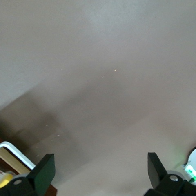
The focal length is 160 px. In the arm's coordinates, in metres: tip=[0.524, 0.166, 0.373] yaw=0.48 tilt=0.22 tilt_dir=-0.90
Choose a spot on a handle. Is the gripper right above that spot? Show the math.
Handle: at (15, 152)
Spot straight below the gripper: (102, 79)
Gap right in the picture ≈ -0.237 m
Gap up in the picture ≈ -0.161 m
Picture right, in the arm's axes = (cos(yaw), sin(yaw)) = (cos(0.48), sin(0.48)) = (0.887, 0.462)
Picture up, in the arm's axes = (-sin(yaw), cos(yaw)) = (-0.462, 0.887)
Move = gap right * picture right + gap up * picture up = -0.237 * (0.887, 0.462) + (-0.161) * (-0.462, 0.887) = (-0.136, -0.252) m
Goal = tip + move = (0.524, 0.166) + (-0.136, -0.252) = (0.388, -0.086) m
Length of the move = sqrt((-0.136)^2 + (-0.252)^2) = 0.286 m
Lined up (within 0.02 m)? 0.286 >= 0.02, so no
